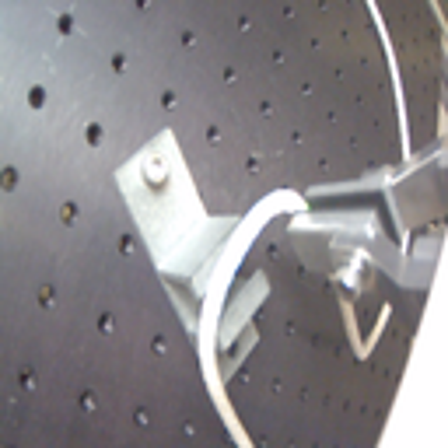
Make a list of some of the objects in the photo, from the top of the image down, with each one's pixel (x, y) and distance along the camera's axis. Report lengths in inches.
- silver screw: [155, 169], 5.6 in
- metal bracket: [183, 243], 5.9 in

